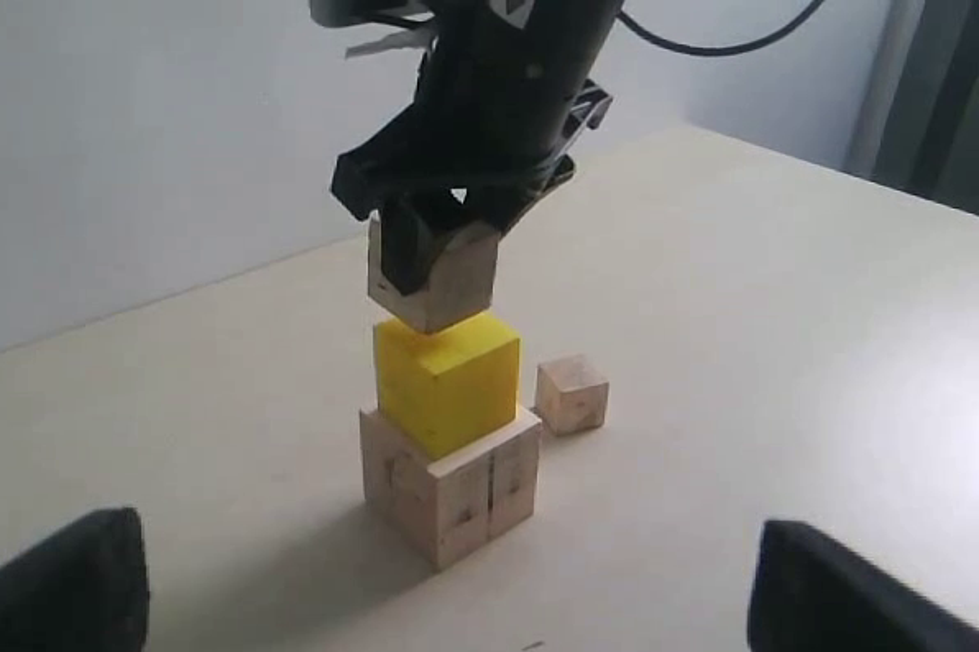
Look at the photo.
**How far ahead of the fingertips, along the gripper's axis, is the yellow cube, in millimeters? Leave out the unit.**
293

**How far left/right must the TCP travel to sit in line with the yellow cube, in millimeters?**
3 left

